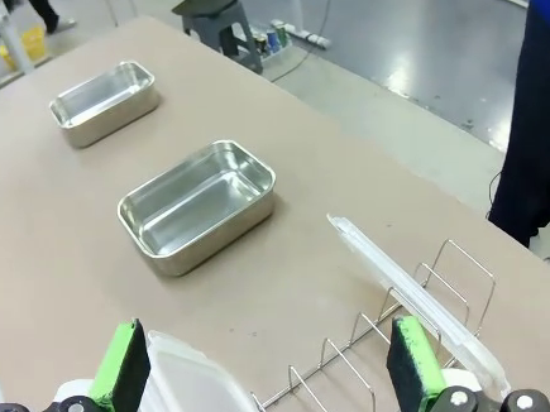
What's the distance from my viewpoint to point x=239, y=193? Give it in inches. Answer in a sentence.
The camera sees point x=239, y=193 at a depth of 24.4 inches.

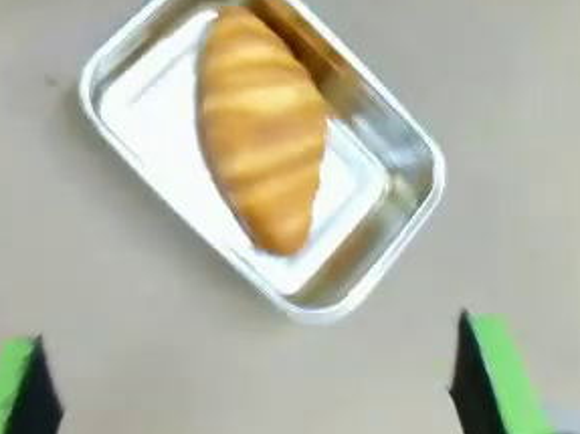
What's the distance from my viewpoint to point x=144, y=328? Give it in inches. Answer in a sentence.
The camera sees point x=144, y=328 at a depth of 15.9 inches.

